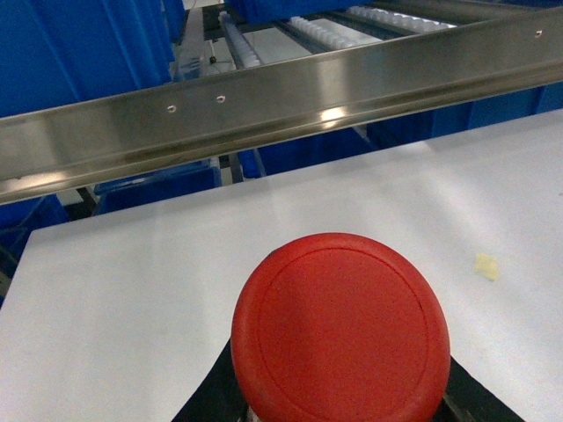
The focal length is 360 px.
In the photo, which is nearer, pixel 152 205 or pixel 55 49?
pixel 55 49

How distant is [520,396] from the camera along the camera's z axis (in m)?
0.30

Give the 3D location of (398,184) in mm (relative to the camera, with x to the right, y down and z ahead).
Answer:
(153, -46, 504)

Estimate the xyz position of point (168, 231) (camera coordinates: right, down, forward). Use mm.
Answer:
(-162, 20, 476)

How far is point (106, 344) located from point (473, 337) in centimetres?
36.7

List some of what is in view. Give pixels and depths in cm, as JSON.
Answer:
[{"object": "red button", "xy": [342, 338], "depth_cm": 6.3}]

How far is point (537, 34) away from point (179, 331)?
1.844 feet

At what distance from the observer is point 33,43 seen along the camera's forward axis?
344 mm

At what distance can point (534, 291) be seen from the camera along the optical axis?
1.202ft

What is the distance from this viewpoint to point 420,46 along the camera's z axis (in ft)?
1.40

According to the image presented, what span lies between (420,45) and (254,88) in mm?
205

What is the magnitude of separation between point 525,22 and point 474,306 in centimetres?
35.4

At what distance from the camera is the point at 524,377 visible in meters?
0.31

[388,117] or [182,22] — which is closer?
[388,117]

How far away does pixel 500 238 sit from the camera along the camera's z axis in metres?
0.42

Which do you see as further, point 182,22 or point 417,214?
point 182,22

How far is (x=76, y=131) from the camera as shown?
1.261ft

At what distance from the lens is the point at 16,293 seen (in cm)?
42.7
